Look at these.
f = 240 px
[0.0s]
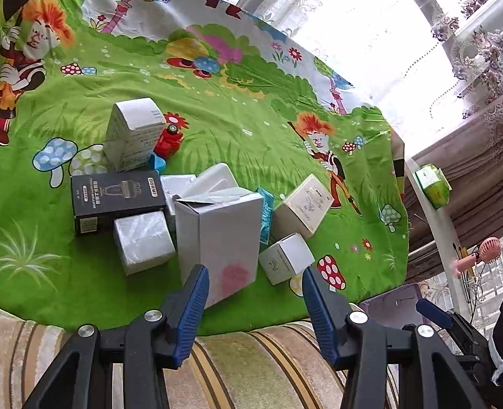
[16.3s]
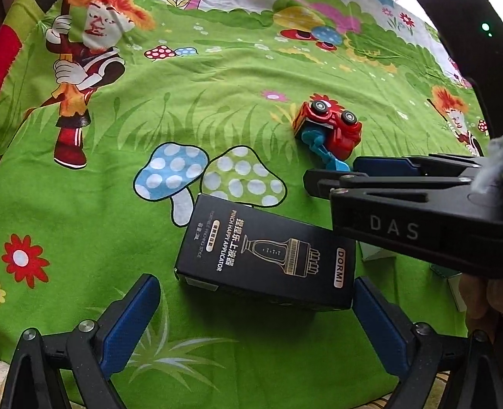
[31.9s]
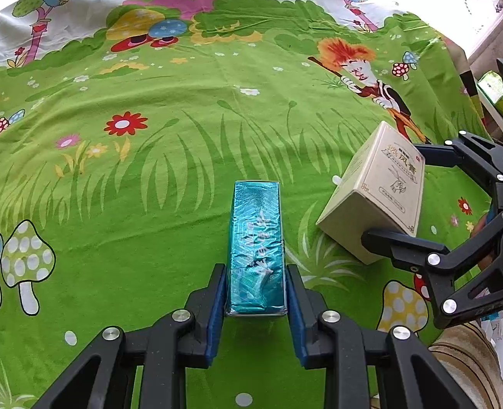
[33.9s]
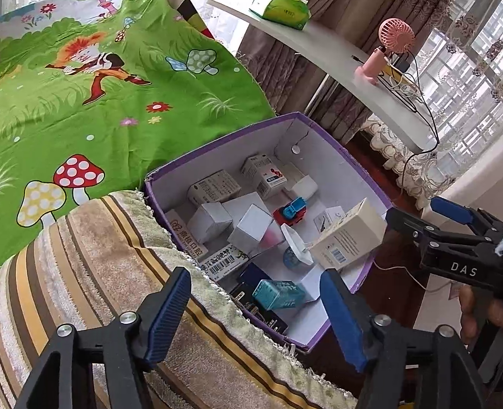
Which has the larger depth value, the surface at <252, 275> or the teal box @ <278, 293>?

the surface at <252, 275>

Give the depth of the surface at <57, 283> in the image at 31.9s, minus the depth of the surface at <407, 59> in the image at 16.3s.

-21.9 cm

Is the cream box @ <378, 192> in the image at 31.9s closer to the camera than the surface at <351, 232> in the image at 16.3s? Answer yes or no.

no

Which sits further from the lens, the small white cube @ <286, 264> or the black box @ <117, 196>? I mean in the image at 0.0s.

the small white cube

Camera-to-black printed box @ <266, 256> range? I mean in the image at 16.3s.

10.1 cm

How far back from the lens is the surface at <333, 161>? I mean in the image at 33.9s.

40.8 cm

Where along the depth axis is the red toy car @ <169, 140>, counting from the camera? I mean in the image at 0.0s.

24.6 cm

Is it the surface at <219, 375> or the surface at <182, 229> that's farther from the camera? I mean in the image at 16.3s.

the surface at <182, 229>

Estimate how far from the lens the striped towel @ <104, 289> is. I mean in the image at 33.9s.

10.4 cm

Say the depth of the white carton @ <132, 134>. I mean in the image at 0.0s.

17.8 cm

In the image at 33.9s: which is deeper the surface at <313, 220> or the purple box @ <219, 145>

the surface at <313, 220>

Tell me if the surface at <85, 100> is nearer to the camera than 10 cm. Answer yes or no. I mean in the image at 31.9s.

no

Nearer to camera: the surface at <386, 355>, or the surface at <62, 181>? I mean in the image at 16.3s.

the surface at <386, 355>

